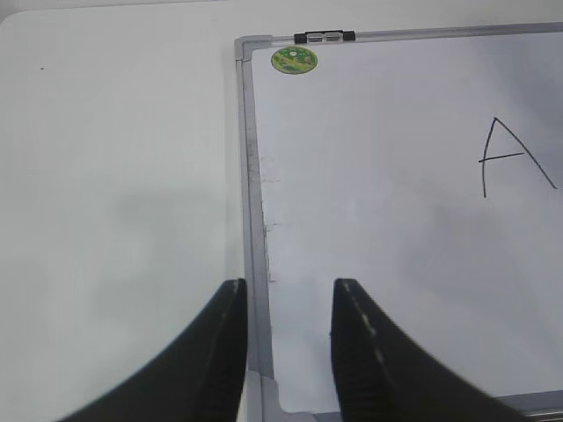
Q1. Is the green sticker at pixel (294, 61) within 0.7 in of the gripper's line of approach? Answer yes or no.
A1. no

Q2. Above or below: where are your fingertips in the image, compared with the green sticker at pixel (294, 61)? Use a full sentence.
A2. The fingertips appear below the green sticker at pixel (294, 61) in the image.

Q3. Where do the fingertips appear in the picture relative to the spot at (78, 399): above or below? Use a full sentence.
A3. The fingertips appear above the spot at (78, 399) in the picture.

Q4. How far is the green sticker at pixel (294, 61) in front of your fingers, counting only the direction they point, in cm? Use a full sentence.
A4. Looking down the gripper's axis, the fingertips are behind the green sticker at pixel (294, 61) by 44.5 cm.

